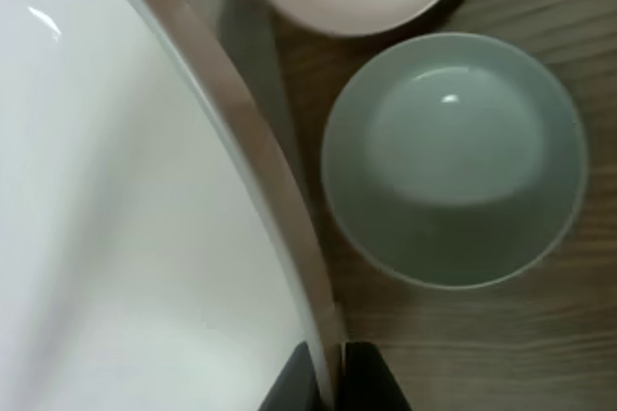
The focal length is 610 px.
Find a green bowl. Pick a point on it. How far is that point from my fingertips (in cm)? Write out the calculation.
Where the fingertips would meet: at (327, 379), depth ~ 9.5 cm
Green bowl: at (456, 138), depth ~ 32.6 cm
Forward = object depth - fingertip depth = 32.6 - 9.5 = 23.1 cm
Right of the fingertips ~ 6.9 cm
Down from the fingertips ~ -4.5 cm
Straight-line distance = sqrt(forward**2 + right**2 + down**2) = sqrt(23.1**2 + 6.9**2 + (-4.5)**2) = 24.5 cm
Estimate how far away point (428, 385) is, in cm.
34.2
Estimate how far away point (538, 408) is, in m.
0.325
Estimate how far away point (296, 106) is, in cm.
35.1
